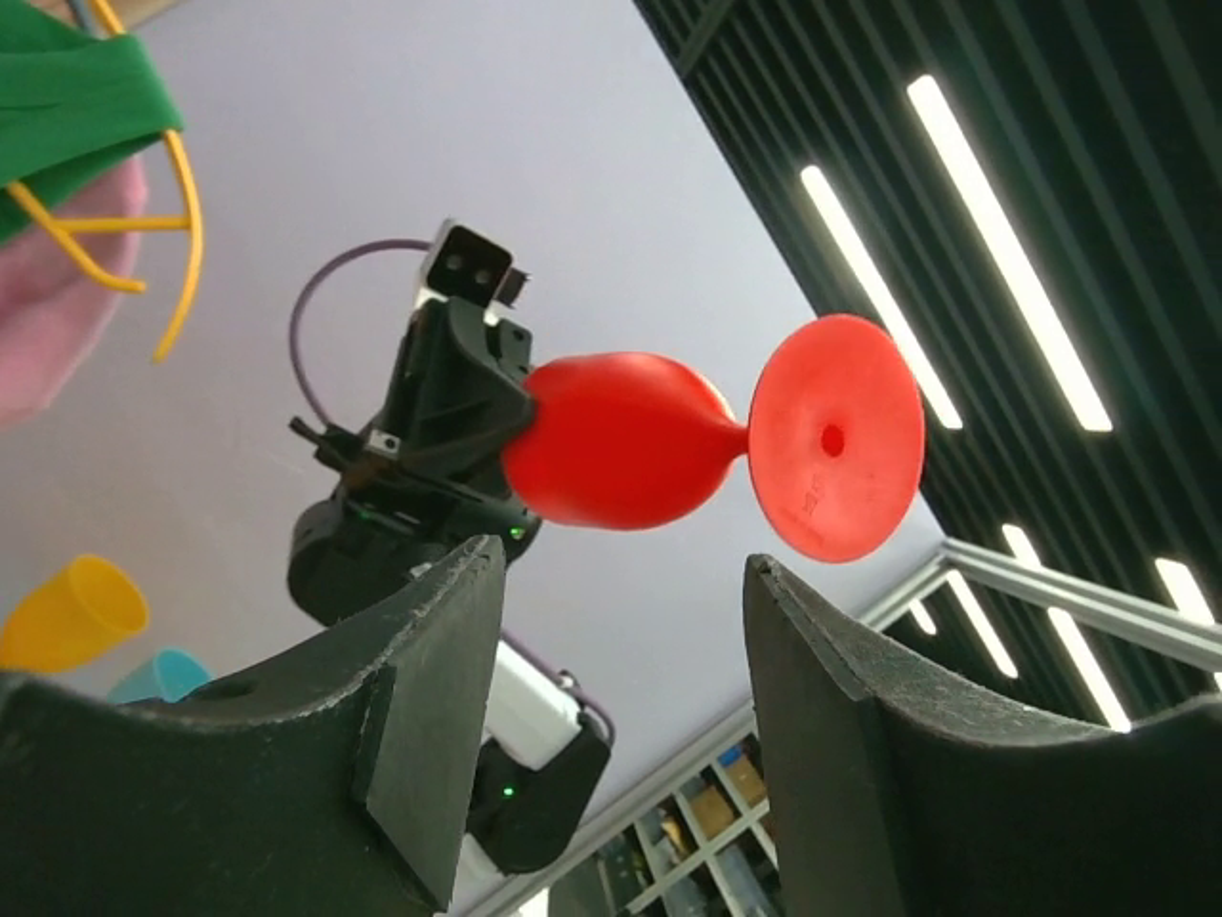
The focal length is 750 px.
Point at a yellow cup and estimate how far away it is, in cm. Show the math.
Position in the image: (86, 610)
Opposite edges: (44, 585), (88, 659)
Size in pixels = √((88 − 44)² + (659 − 585)²) = 86 px
True size ≈ 7.3 cm
Distance = focal length × true size / size in pixels = 750 × 7.3 / 86 = 63.7 cm
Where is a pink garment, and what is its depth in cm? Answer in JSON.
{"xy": [58, 310], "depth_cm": 37.1}
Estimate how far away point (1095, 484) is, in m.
2.564
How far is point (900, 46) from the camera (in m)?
2.109
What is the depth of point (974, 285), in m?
2.468
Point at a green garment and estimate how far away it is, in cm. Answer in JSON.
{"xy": [86, 104], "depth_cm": 33.1}
